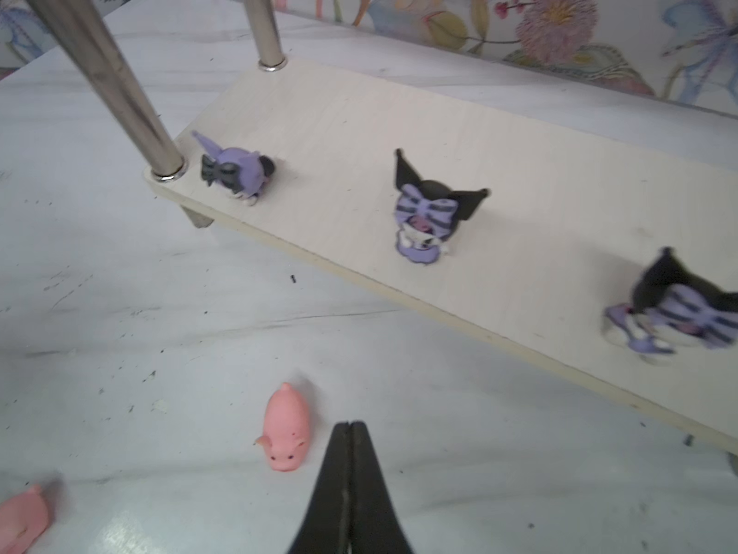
point (175,56) depth from viewpoint ... 17.1 inches
point (6,175) depth from viewpoint ... 12.8 inches
viewer distance to point (324,105) ... 11.2 inches
proximity winner point (417,223) vs point (32,20) ... Point (417,223)
more distant of point (226,185) / point (579,207) ... Point (579,207)
estimated 3D distance, point (324,105) to point (226,185) ... 5.5 inches
dist point (32,20) to point (175,56) ... 10.6 inches
